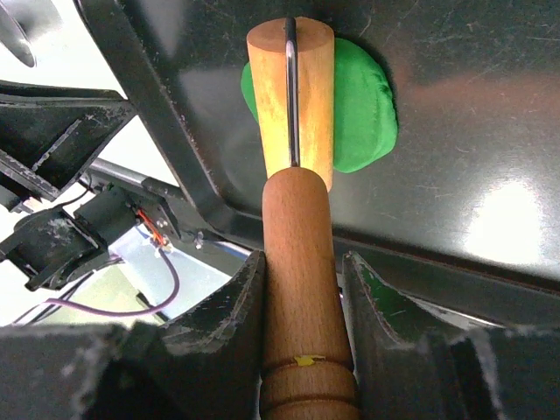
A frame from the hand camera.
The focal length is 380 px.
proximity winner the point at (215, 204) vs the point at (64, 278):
The point at (215, 204).
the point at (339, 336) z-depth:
108 mm.
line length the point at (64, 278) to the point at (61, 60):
237 mm.
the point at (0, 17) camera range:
334 mm.
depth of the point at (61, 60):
379 mm.
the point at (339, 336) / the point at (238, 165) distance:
225 mm.
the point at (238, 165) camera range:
314 mm.
